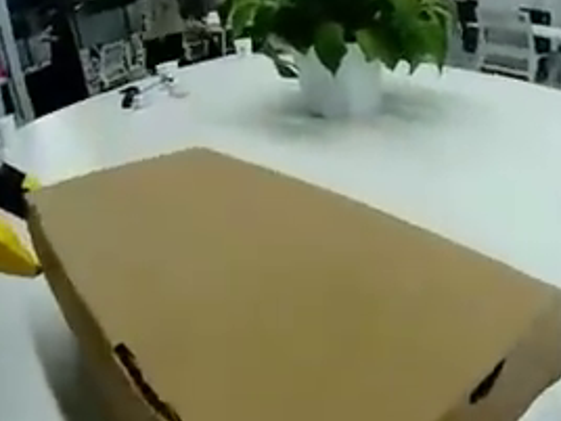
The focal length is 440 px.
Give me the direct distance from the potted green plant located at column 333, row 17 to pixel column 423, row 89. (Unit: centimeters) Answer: ~36.5 cm.
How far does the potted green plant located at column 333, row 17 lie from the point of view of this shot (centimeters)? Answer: ~60.3 cm.
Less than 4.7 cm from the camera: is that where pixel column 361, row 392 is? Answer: No.
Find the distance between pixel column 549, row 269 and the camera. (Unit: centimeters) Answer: ~30.7 cm.
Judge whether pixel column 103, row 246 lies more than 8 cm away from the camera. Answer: Yes.
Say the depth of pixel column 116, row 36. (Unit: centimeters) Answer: ~580.3 cm.
